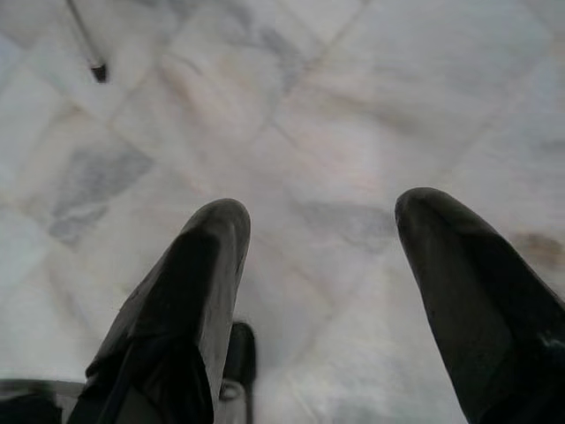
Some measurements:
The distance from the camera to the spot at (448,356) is 7.5 cm.
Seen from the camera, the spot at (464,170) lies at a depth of 62.0 cm.
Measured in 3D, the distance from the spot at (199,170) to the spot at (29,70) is 51.5 cm.
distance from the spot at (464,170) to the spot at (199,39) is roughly 57.7 cm
